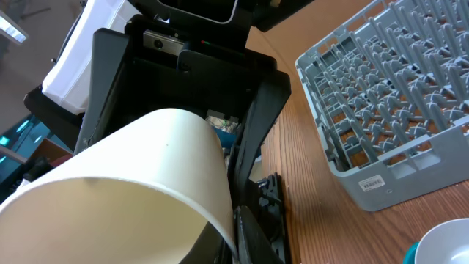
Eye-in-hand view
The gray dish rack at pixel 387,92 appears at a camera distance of 52 centimetres.
